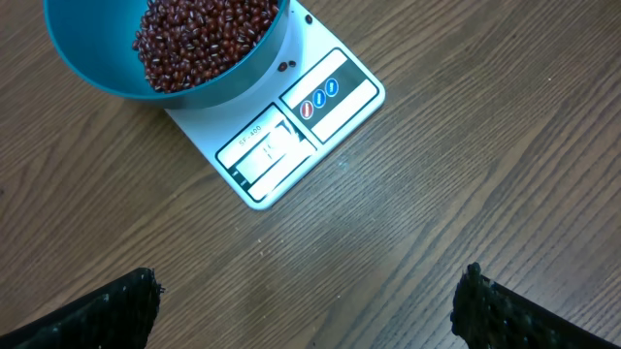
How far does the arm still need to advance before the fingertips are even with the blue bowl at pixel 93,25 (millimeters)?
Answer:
188 millimeters.
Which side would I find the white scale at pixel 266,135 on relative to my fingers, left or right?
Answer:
Left.
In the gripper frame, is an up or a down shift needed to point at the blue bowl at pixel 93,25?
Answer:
Up.
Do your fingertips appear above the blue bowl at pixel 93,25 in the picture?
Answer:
No.
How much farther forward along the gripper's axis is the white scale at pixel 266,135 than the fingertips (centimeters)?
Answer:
18.2 centimeters.
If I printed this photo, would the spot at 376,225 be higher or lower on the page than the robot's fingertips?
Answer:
Higher.
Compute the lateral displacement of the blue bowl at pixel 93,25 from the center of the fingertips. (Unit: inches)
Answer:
6.4 inches to the left.
